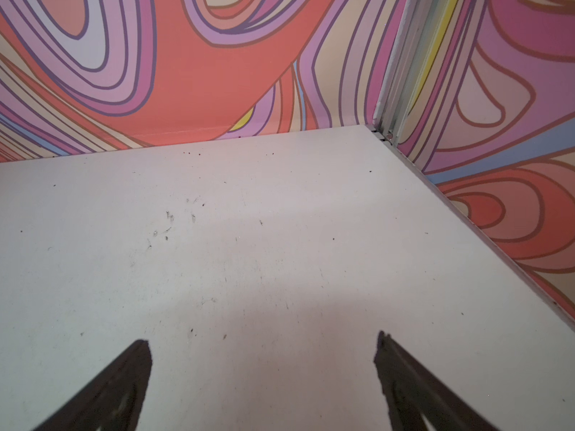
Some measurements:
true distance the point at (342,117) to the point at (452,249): 28.3cm
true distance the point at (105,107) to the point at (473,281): 48.9cm
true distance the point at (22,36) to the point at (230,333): 42.6cm
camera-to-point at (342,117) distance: 44.2cm
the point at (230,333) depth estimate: 17.3cm
